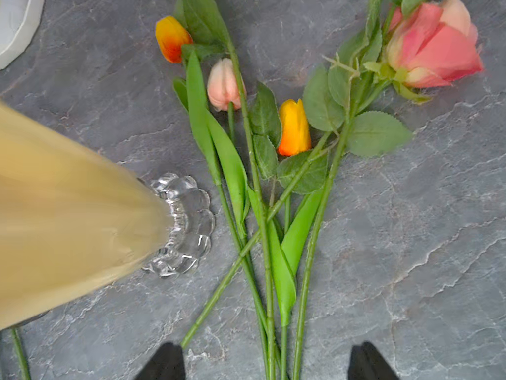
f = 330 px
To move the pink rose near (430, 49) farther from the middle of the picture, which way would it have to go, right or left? Right
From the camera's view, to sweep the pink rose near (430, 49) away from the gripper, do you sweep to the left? No
